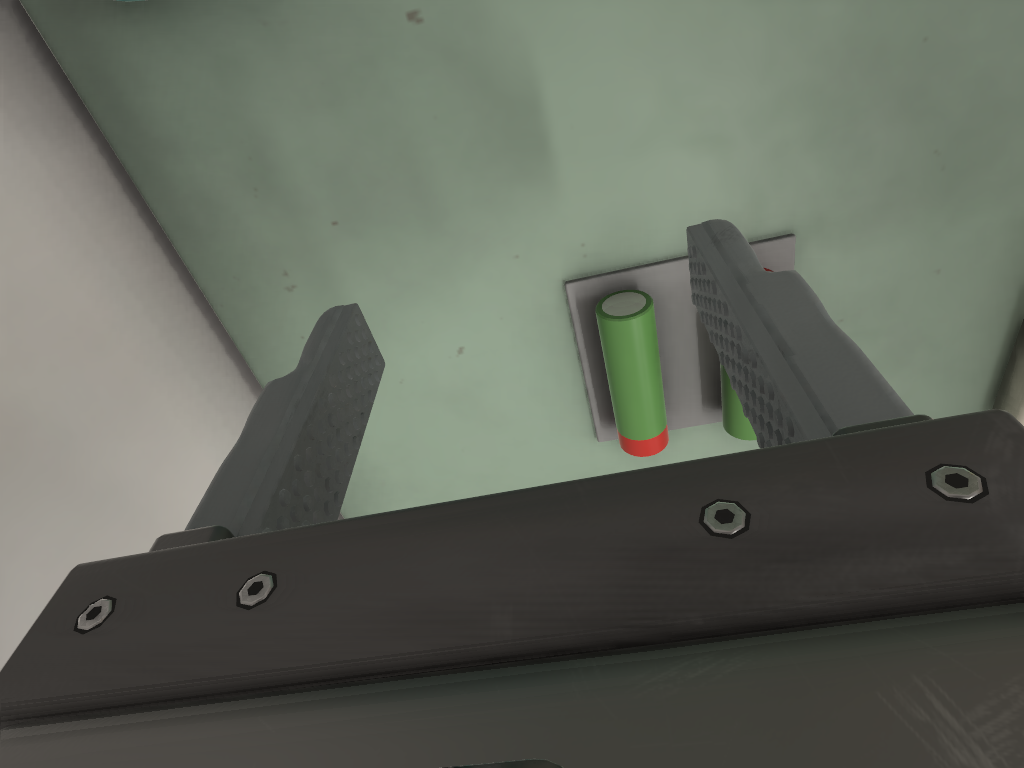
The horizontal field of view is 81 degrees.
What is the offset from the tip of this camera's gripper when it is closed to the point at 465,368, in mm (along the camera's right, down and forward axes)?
(-23, 15, 103)

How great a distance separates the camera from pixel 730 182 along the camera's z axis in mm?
205

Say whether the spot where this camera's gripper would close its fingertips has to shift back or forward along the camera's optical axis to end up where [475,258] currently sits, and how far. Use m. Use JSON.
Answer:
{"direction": "forward", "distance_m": 0.072}

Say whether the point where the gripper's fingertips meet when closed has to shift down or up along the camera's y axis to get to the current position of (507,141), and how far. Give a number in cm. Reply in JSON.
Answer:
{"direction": "up", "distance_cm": 5.9}

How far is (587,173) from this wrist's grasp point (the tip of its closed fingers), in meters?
0.076

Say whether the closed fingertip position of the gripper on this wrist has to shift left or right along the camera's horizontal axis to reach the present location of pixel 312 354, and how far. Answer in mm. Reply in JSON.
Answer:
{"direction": "left", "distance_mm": 48}

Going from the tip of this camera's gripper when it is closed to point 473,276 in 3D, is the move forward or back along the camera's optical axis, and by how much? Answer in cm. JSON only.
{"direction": "forward", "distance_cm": 7.6}

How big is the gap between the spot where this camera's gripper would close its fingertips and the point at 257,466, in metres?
0.075

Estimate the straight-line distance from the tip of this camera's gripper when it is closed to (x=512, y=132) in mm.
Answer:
76

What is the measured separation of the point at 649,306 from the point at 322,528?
0.165 metres

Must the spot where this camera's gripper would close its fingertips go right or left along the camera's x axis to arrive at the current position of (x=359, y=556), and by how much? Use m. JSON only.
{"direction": "left", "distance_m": 0.020}

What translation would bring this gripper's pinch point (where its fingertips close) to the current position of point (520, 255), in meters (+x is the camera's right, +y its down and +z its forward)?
(0.000, -0.026, 0.071)

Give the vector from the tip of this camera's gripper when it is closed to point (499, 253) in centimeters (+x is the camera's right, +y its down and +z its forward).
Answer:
(-0.8, -2.7, 7.1)

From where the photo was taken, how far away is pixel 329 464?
0.393 ft

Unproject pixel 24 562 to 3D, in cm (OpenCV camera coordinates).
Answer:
(-12.3, 4.5, 15.2)

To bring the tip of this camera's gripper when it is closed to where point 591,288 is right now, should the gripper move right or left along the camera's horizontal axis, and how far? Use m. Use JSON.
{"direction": "right", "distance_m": 0.027}

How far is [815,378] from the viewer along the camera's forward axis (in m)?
0.088

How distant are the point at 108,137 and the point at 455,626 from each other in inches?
8.53

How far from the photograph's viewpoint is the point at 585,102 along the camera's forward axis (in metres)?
0.190

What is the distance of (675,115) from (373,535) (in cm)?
17.5
